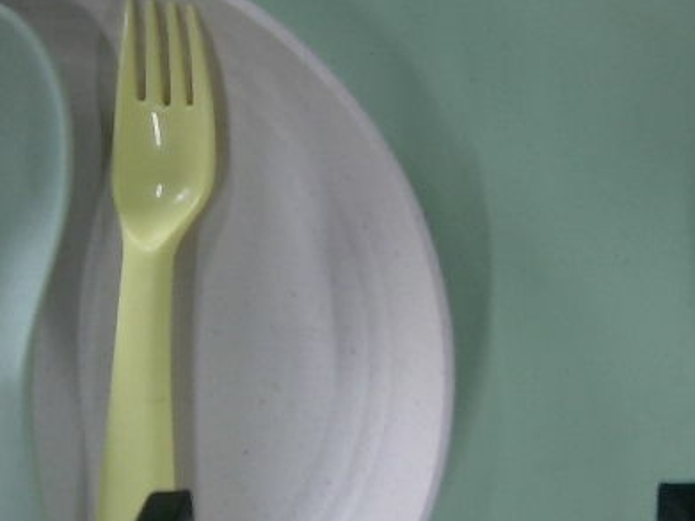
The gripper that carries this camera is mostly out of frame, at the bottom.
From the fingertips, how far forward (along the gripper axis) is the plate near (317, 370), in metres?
0.049 metres along the approach axis.
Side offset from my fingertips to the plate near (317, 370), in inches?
Something like 0.9 inches left.
